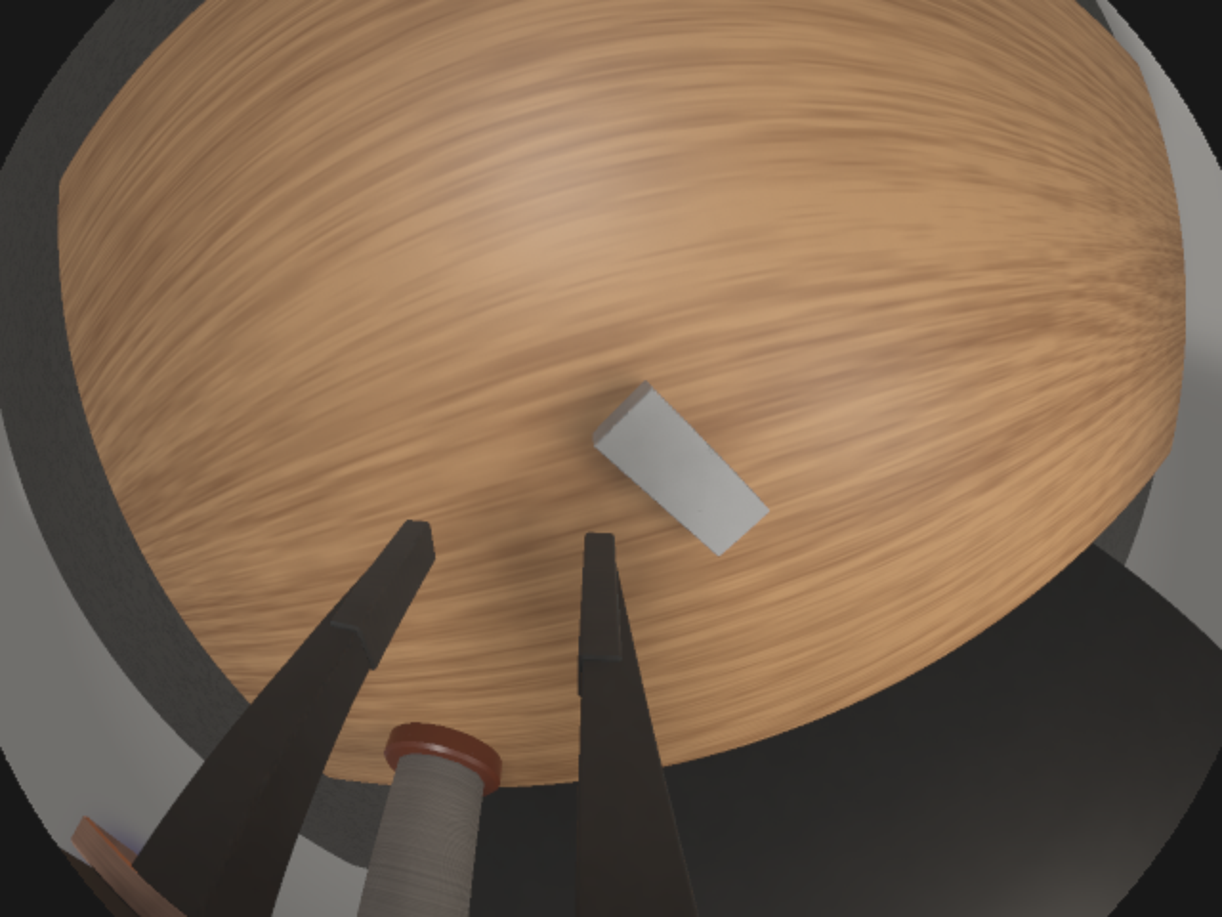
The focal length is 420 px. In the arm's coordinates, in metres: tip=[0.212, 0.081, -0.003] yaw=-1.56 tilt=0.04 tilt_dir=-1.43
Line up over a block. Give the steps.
Block: at (678, 469)
Going straight down, the gripper lands at: (538, 443)
Error right in the image ≈ 0.054 m
Error up in the image ≈ -0.003 m
Image right, in the arm's axes = (cos(yaw), sin(yaw)) = (cos(-1.56), sin(-1.56)) = (0.011, -1.000)
Image up, in the arm's axes = (-sin(yaw), cos(yaw)) = (1.000, 0.011)
Move = error right × image right + error up × image up = 0.054 × (0.011, -1.000) + (-0.003) × (1.000, 0.011) = (-0.002, -0.054) m
Goal = tip + move = (0.212, 0.081) + (-0.002, -0.054) = (0.210, 0.027) m
Length of the move = √((-0.002)² + (-0.054)²) = 0.054 m
Lined up before moving (within 0.02 m)? 0.054 ≥ 0.02, so no
